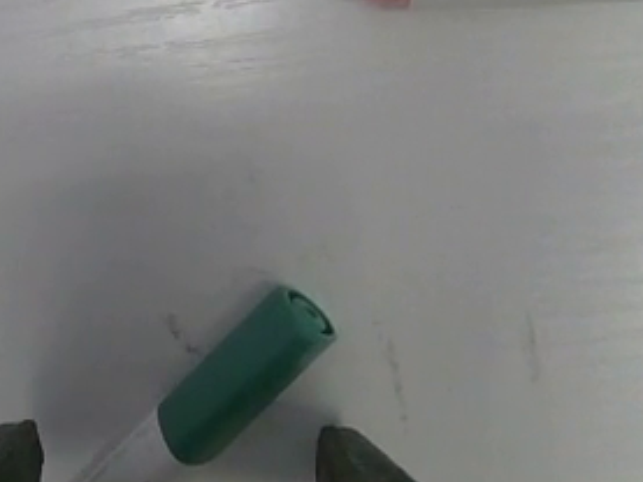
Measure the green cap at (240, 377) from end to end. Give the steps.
Actual size ≈ 3.2 cm
Endpoints: (169, 449), (314, 304)
Size in the image = √((314 - 169)² + (449 - 304)²) = 205 px
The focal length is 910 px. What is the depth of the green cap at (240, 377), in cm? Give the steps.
Depth = focal length · actual size / size in the image = 910 · 3.2 / 205 = 14.2 cm
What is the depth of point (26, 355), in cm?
14.9
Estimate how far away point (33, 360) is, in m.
0.149
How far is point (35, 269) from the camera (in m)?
0.143
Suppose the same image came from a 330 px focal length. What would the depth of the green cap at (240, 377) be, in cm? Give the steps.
Depth = focal length · actual size / size in the image = 330 · 3.2 / 205 = 5.2 cm
